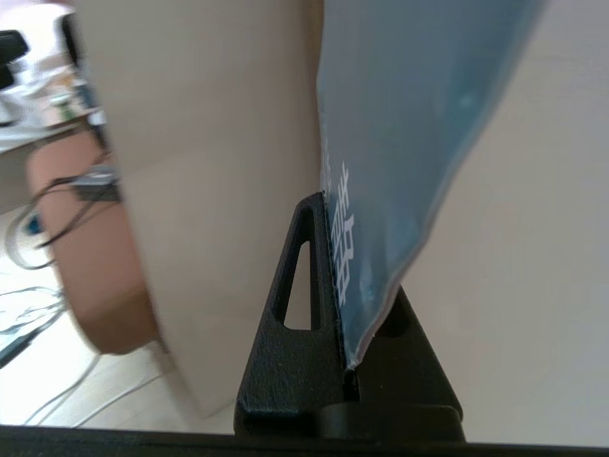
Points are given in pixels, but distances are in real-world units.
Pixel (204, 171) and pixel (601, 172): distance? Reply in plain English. The distance of pixel (204, 171) from pixel (601, 172) is about 58.4 cm.
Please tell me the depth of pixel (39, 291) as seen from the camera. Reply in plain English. Along the camera's viewing axis, pixel (39, 291) is 140.3 cm out.
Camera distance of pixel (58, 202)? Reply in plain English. The distance between the lens and pixel (58, 202) is 98.1 cm.
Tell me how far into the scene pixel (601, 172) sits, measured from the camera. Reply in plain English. The depth of pixel (601, 172) is 28.8 cm.
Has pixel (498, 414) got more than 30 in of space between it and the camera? no
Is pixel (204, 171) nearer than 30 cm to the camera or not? no
